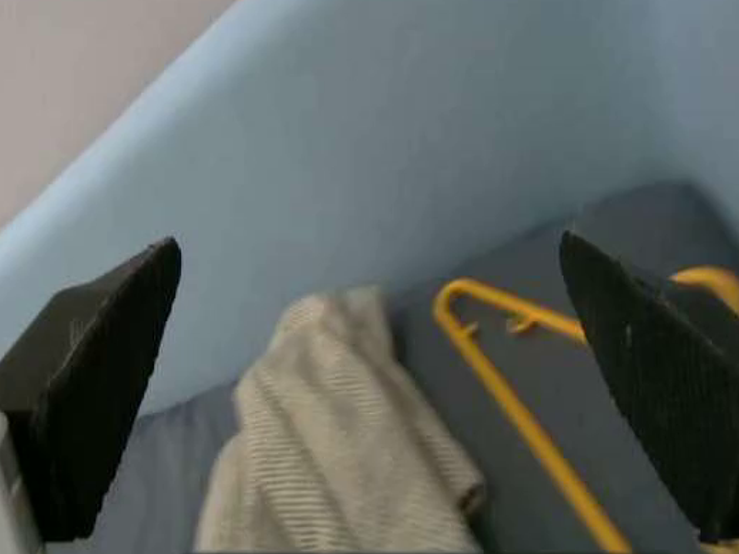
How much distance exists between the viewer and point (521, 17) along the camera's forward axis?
50.1cm

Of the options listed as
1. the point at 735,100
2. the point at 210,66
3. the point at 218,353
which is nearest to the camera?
the point at 735,100

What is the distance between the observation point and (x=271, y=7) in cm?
54.1

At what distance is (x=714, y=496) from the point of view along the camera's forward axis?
0.08 metres

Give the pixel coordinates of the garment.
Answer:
(335, 460)

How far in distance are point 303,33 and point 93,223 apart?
44.1 cm

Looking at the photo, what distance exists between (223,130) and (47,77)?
39.4 centimetres

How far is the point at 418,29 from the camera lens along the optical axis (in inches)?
20.36

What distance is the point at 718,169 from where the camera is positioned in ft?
1.59

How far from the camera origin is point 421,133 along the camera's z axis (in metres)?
0.58

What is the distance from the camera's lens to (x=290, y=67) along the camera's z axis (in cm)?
55.4

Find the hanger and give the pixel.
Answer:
[535, 437]

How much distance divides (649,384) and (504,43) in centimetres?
48.3

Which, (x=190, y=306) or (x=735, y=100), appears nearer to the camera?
(x=735, y=100)

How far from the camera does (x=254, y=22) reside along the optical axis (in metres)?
0.55

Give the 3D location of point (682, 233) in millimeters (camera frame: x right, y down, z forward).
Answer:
(320, -34, 501)

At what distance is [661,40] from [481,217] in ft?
0.79

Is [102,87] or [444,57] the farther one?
[102,87]

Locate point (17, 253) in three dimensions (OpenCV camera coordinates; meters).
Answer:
(-0.654, -0.032, 0.805)
